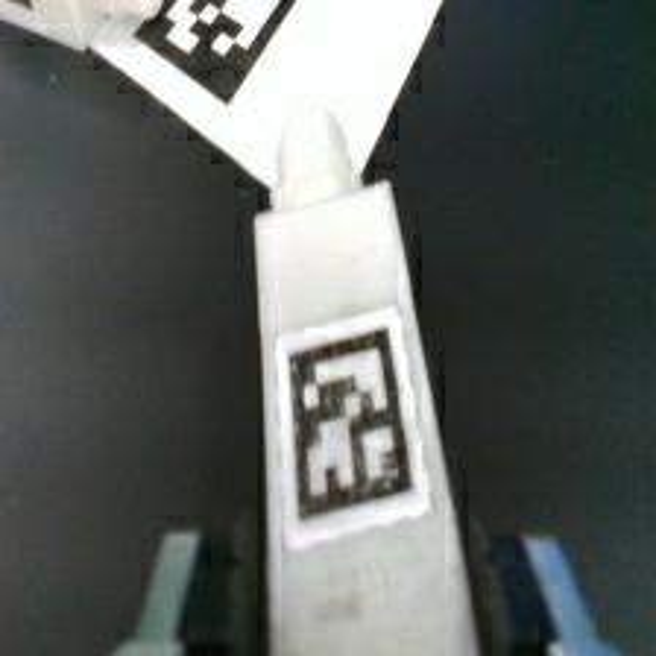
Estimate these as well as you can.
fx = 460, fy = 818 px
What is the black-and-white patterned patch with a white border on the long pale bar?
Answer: It is a printed fiducial marker tag.
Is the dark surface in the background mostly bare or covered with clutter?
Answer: Mostly bare
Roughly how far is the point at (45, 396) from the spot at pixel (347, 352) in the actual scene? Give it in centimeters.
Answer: 8.6
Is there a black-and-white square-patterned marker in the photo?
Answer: Yes, there is.
